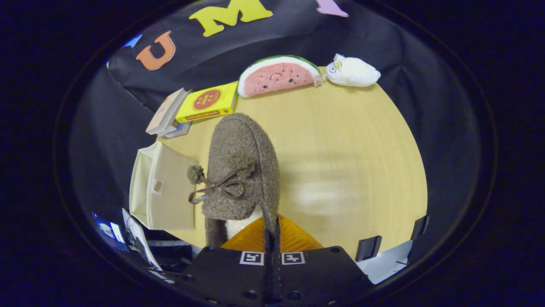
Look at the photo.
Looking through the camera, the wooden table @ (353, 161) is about 30 centimetres away.
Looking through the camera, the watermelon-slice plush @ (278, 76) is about 39 centimetres away.
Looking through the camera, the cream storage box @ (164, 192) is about 26 centimetres away.
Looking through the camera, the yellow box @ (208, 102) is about 47 centimetres away.
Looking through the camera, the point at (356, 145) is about 31 centimetres away.
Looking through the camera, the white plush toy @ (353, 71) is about 31 centimetres away.
